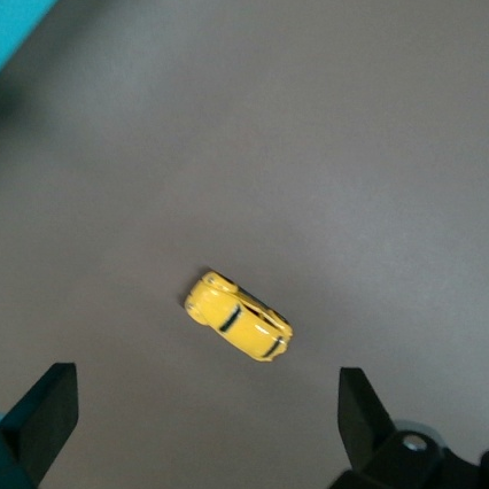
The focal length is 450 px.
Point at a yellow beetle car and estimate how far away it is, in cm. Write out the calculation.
Position in the image: (218, 304)
Edge pixels: (193, 287), (286, 348)
Span in pixels = √((286 − 193)² + (348 − 287)²) = 111 px
Actual span ≈ 10.7 cm
Depth = focal length × actual span ÷ span in pixels = 450 × 10.7 ÷ 111 = 43.4 cm
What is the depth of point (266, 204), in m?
0.41
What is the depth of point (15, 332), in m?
0.41
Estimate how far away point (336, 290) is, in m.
0.44
